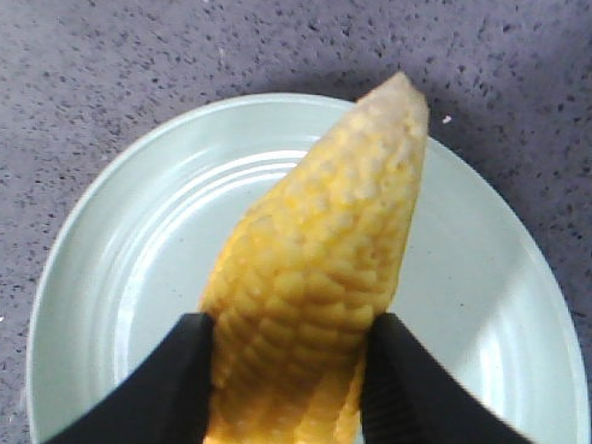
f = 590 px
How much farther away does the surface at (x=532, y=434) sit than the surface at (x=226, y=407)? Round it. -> Just about 7 centimetres.
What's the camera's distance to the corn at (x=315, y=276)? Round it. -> The corn at (x=315, y=276) sits about 10 centimetres away.
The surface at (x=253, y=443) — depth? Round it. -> The camera is 11 centimetres from the surface at (x=253, y=443).
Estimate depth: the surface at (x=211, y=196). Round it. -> It's about 22 centimetres away.
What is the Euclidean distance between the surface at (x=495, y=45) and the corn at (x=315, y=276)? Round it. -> They're about 14 centimetres apart.
